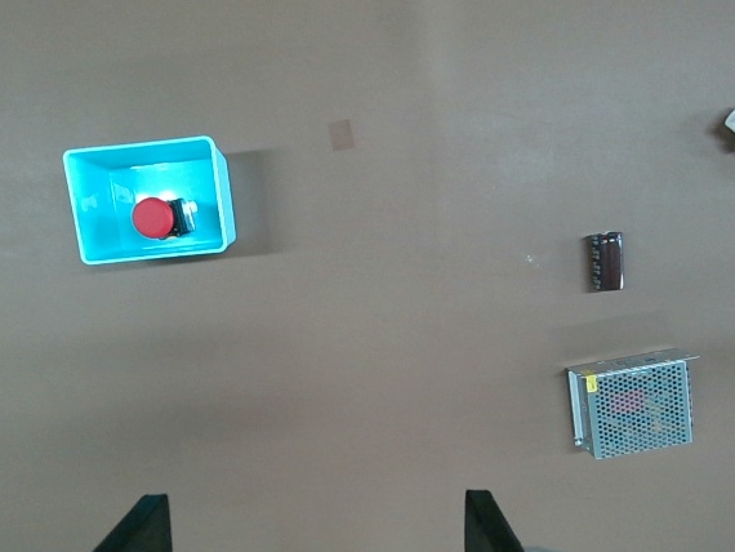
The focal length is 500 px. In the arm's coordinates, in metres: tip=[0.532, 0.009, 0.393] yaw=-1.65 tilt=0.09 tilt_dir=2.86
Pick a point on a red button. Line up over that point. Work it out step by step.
Red button: pixel (155, 219)
Going straight down, the gripper lands at: (349, 306)
Error right in the image ≈ -0.179 m
Error up in the image ≈ 0.098 m
Image right, in the arm's axes = (cos(yaw), sin(yaw)) = (cos(-1.65), sin(-1.65)) = (-0.079, -0.997)
Image up, in the arm's axes = (-sin(yaw), cos(yaw)) = (0.997, -0.079)
Move = error right · image right + error up · image up = -0.179 · (-0.079, -0.997) + 0.098 · (0.997, -0.079) = (0.112, 0.171) m
Goal = tip + move = (0.532, 0.009) + (0.112, 0.171) = (0.644, 0.180) m
Length of the move = √(0.112² + 0.171²) = 0.204 m
Already lined up (within 0.02 m)? 0.204 ≥ 0.02, so no
